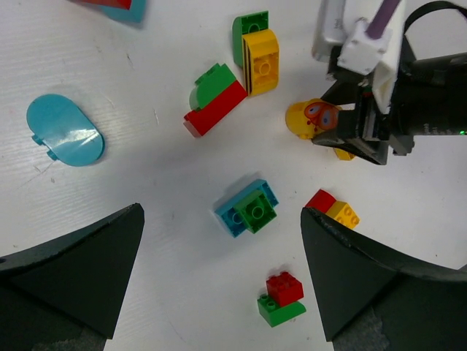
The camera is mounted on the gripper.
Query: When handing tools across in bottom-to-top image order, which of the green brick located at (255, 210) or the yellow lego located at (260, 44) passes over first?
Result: the green brick
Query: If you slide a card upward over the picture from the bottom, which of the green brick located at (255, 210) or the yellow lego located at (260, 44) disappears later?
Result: the yellow lego
